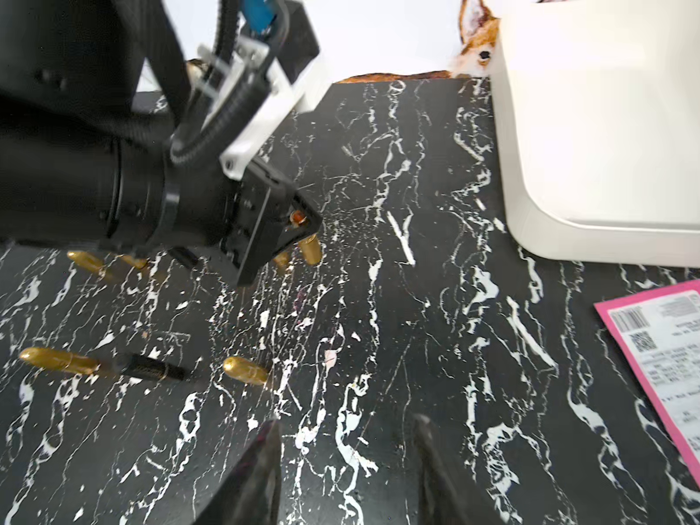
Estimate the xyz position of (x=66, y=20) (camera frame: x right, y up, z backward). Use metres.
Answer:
(-0.081, 0.065, -0.085)

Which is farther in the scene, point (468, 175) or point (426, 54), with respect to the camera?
point (426, 54)

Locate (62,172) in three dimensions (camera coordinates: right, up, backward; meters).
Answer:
(-0.106, 0.031, -0.108)

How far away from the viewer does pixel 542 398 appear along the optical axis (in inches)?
10.90

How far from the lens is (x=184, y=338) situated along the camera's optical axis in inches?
13.84

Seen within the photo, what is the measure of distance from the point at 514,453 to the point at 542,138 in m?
0.371

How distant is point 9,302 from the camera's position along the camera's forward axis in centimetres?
40.9

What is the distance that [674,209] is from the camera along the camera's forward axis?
34.2 cm

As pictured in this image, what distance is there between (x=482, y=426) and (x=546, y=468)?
0.183ft

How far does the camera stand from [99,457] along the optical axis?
304mm

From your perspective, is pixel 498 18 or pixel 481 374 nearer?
pixel 481 374

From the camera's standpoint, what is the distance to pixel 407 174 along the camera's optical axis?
418 millimetres

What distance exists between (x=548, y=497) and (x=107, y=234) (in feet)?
1.165

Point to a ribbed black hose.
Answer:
[210, 134]

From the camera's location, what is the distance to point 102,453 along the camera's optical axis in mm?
306

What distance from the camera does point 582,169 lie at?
0.381m

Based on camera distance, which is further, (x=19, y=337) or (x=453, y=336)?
(x=19, y=337)

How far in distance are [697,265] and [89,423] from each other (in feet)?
2.176
